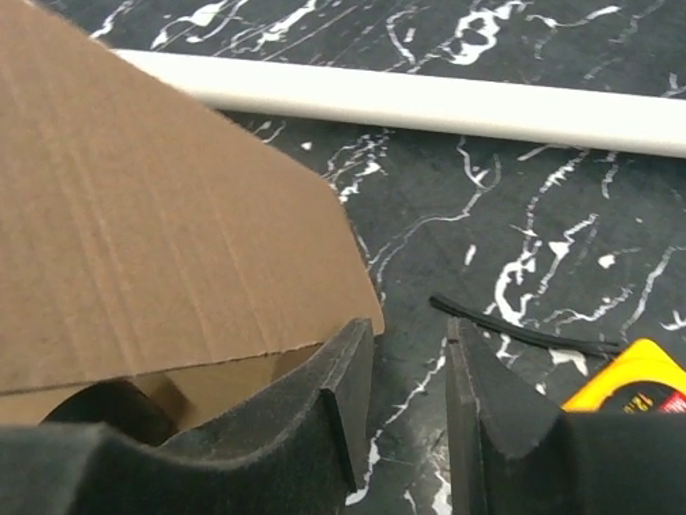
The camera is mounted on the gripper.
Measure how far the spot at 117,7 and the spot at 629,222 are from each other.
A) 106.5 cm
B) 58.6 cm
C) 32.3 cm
C) 32.3 cm
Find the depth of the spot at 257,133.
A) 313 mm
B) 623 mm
A) 313 mm
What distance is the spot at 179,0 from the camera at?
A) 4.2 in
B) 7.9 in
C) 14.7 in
C) 14.7 in
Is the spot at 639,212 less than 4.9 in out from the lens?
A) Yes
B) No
B) No
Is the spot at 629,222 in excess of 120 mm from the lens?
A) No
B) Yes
B) Yes
